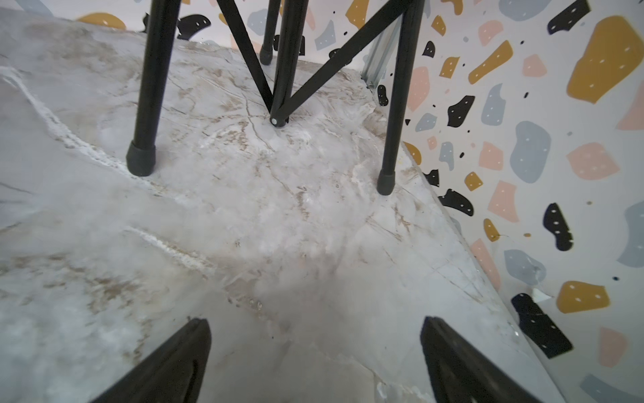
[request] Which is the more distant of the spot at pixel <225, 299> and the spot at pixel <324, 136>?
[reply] spot at pixel <324, 136>
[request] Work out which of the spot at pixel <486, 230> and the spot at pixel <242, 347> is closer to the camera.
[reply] spot at pixel <242, 347>
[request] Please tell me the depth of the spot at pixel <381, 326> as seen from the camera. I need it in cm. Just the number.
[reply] 17.0
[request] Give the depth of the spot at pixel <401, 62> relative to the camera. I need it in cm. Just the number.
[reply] 16.6
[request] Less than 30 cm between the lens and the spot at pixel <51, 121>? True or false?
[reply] True.
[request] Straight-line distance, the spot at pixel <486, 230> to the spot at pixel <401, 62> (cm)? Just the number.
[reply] 23.3
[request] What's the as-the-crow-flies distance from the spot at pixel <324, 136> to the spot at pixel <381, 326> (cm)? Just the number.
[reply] 19.7
